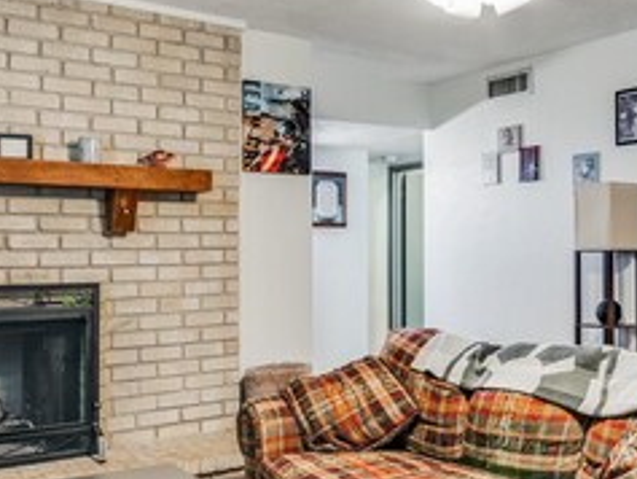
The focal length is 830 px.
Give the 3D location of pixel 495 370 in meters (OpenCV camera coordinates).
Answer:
(0.68, 0.49, 3.07)

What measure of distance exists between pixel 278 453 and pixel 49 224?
1.61m

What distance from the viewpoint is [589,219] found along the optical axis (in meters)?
4.11

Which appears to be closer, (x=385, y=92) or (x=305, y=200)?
(x=305, y=200)

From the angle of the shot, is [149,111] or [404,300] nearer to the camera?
[149,111]

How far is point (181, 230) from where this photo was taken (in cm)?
436

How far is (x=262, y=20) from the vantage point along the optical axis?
4401 millimetres

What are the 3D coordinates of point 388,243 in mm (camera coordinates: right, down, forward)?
(618, 33, 7009)

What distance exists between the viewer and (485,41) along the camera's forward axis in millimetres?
4608

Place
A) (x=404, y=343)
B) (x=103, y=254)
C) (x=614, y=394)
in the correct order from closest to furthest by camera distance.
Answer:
(x=614, y=394) < (x=404, y=343) < (x=103, y=254)

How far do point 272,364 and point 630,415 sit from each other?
7.79 ft

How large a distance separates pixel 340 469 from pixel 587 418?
2.93 feet

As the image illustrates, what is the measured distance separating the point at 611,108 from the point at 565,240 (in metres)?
0.81

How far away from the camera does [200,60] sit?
441cm

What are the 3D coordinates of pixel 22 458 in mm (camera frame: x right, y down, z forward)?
(-1222, 944, 3943)

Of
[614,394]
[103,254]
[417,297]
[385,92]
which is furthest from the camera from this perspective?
[417,297]

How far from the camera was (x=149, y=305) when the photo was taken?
4266 millimetres

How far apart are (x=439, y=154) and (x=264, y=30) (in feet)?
5.50

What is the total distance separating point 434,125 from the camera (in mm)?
5764

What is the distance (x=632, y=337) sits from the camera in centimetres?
424

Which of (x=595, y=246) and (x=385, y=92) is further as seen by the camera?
(x=385, y=92)

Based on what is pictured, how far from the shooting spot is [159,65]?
431 centimetres

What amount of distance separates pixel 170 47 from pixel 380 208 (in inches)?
121
